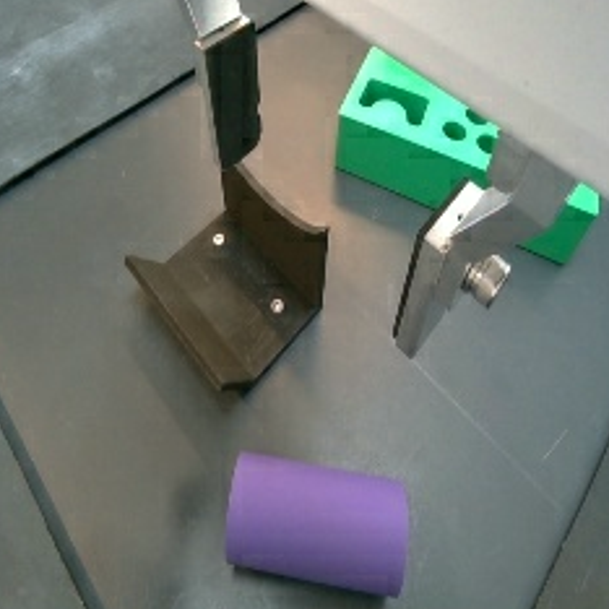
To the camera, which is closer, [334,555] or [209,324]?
[334,555]

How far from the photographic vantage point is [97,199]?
0.393m

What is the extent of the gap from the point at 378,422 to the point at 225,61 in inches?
8.69

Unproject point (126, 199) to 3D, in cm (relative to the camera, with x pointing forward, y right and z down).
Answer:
(39.4, -17.5, -7.8)

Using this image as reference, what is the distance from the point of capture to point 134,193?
398 mm

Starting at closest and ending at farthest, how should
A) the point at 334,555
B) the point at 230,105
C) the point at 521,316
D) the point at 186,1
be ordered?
the point at 186,1 < the point at 230,105 < the point at 334,555 < the point at 521,316

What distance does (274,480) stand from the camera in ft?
0.763

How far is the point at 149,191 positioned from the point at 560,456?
1.288 feet

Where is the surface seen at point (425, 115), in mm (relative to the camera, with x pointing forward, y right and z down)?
(386, 115, -134)

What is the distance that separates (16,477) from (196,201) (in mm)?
226

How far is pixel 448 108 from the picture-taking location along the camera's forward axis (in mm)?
392

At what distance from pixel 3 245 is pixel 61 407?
151mm

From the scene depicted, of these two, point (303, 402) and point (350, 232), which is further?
point (350, 232)

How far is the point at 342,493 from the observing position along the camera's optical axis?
0.757 ft

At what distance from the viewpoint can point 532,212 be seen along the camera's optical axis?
90mm

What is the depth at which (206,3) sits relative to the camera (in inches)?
5.50

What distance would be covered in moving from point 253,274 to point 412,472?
0.568ft

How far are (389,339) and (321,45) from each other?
337 millimetres

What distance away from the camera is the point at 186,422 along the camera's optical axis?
0.975ft

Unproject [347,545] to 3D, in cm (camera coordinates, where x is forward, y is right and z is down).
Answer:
(22.1, 2.3, 9.9)

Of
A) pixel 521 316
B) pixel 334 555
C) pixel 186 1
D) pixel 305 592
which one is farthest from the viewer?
pixel 521 316

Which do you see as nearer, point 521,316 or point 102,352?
point 102,352

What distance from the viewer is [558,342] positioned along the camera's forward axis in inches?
13.31
